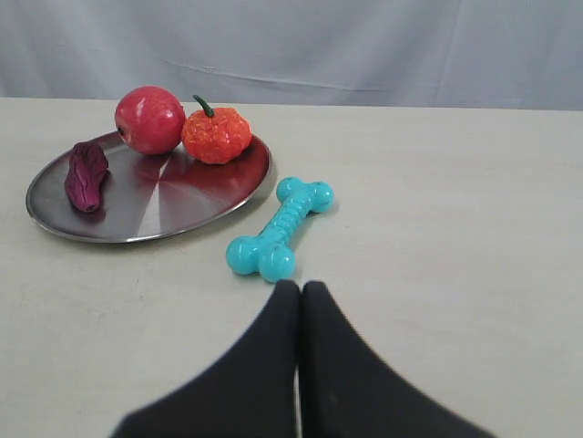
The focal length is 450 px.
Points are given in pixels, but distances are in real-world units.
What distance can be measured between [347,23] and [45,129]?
0.64 meters

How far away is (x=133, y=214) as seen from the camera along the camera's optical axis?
17.95 inches

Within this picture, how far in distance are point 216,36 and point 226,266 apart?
2.553 ft

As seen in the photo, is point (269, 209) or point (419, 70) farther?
point (419, 70)

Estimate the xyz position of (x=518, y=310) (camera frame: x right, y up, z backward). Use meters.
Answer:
(0.171, -0.082, -0.340)

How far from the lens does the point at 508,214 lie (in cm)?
43.9

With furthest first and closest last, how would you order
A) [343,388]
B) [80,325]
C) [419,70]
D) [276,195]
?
[419,70], [276,195], [80,325], [343,388]

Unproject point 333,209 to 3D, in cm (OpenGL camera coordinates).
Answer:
(4.5, -0.9, -45.9)

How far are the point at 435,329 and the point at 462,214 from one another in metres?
0.15

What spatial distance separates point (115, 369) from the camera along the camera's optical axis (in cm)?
31.3

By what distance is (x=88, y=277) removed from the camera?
392mm

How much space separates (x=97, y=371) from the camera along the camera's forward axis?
0.31 meters

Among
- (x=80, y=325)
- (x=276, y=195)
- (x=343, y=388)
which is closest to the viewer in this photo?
(x=343, y=388)

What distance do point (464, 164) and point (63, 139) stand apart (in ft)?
1.73

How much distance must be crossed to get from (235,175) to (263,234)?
145mm

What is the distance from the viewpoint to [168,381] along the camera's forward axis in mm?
303

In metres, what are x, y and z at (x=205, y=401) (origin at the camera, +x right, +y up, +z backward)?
(-0.012, -0.028, -0.062)

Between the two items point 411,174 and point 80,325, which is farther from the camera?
point 411,174

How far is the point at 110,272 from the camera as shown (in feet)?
1.30

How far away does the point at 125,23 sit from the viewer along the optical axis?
1.03 m

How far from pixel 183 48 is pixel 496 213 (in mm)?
846

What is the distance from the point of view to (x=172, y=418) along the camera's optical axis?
5.6 cm

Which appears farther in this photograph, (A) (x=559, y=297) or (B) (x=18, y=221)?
(B) (x=18, y=221)
